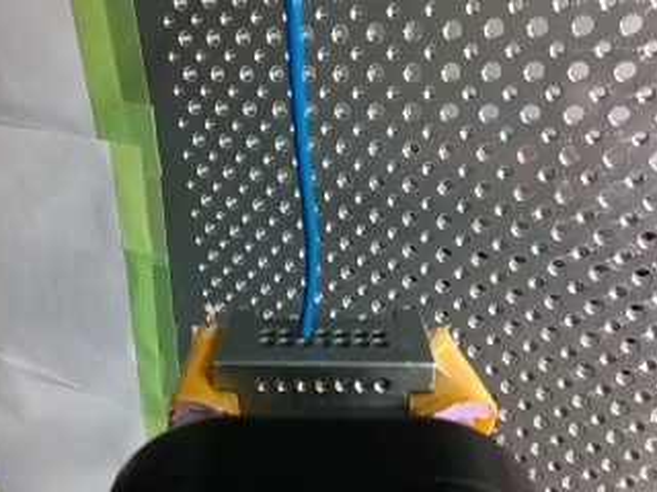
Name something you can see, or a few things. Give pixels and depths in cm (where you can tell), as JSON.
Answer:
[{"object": "blue cable", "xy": [302, 154]}, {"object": "grey metal connector", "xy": [323, 349], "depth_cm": 11.6}]

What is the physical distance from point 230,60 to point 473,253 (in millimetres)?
181

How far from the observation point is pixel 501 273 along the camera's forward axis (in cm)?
34.9

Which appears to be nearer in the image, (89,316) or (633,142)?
(633,142)

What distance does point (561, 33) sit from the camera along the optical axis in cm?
29.5

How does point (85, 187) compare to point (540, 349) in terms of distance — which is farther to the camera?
point (85, 187)

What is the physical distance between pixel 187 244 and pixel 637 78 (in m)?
0.289

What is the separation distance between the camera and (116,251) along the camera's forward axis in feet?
1.529

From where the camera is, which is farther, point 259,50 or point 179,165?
point 179,165

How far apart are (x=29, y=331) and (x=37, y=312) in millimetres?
32

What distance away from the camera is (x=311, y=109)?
0.360 m

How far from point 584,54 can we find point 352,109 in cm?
11.9

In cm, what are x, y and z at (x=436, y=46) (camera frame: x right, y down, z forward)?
(5.5, -10.1, 31.9)

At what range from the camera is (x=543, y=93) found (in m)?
0.307

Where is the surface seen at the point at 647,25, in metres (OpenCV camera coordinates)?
(0.141, -0.097, 0.280)

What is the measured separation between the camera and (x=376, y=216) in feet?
1.213

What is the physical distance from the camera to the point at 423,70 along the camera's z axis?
32.5 cm

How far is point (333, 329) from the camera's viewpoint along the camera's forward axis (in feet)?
0.404
